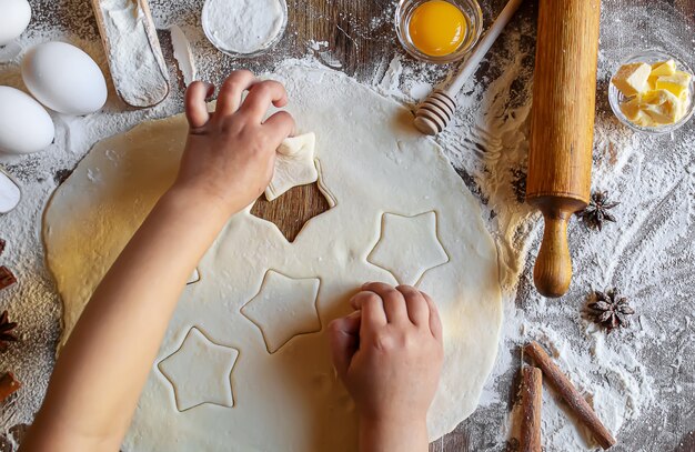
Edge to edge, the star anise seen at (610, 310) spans 2.6 centimeters.
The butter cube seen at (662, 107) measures 2.1 centimeters across.
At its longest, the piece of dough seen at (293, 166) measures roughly 4.7 centimeters.
